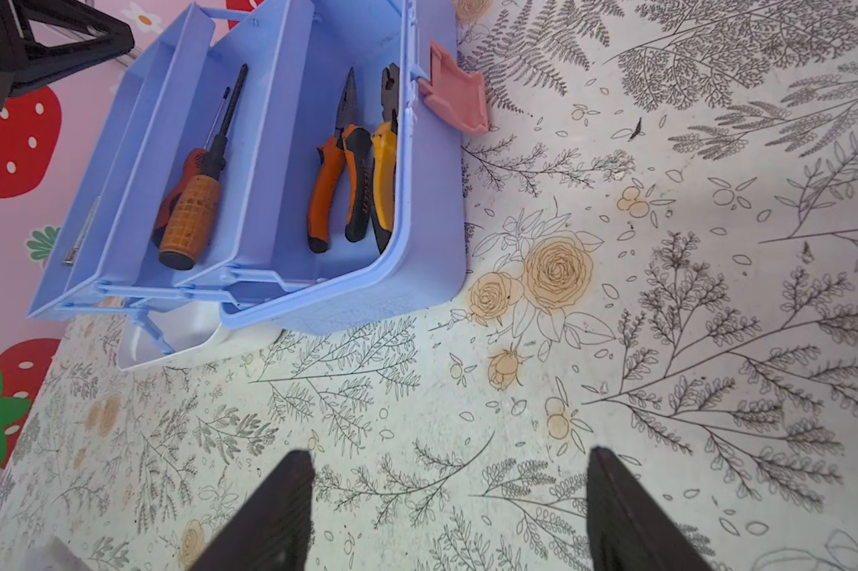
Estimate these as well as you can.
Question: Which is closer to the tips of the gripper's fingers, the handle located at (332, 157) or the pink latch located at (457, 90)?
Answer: the pink latch

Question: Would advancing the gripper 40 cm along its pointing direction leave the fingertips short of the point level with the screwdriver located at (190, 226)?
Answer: nope

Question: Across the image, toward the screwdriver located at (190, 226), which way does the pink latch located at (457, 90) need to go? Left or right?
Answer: left

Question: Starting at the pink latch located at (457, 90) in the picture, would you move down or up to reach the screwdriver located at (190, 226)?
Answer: down

